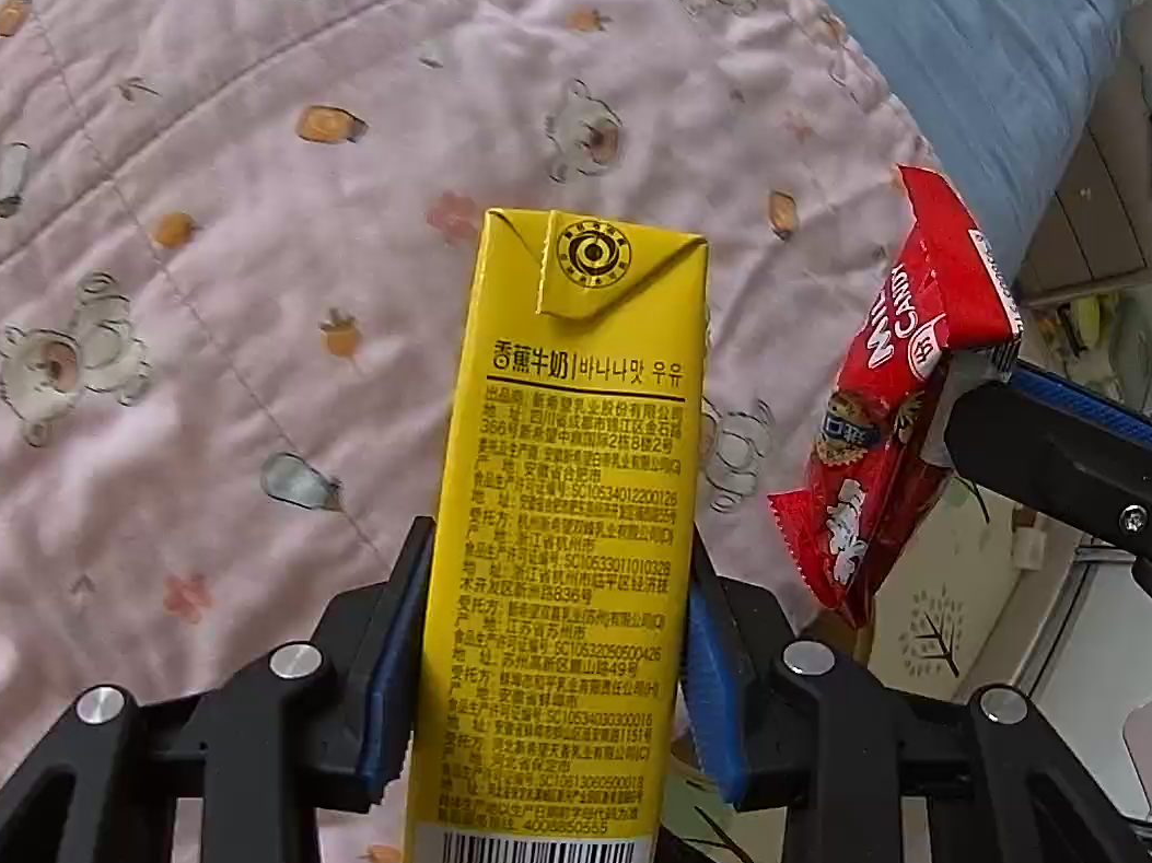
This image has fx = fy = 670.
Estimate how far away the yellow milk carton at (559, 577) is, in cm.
9.6
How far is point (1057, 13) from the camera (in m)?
0.50
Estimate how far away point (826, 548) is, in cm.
14.0
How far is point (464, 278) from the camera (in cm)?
22.5
